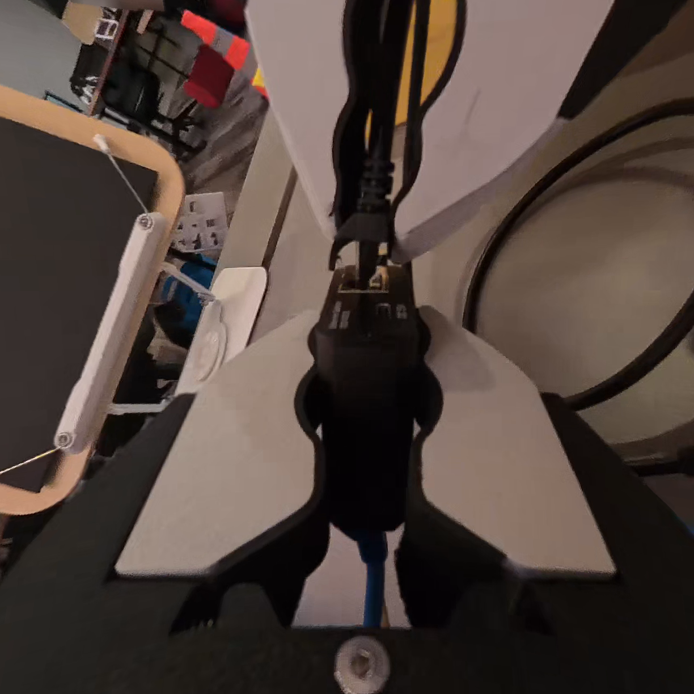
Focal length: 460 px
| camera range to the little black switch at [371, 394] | 9.6 cm |
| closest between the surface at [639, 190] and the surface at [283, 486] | the surface at [283, 486] |
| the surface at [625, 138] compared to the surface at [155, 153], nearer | the surface at [625, 138] |
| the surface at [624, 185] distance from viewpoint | 20.4 cm |
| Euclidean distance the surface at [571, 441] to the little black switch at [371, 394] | 3.9 cm |
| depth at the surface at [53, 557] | 6.6 cm |
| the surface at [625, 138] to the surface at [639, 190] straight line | 3.1 cm |
